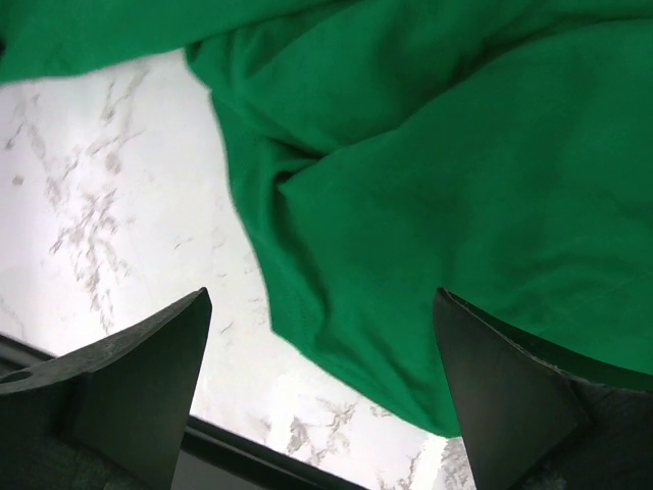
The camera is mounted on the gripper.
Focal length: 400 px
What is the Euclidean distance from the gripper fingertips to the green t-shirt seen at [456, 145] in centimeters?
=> 8.4 cm
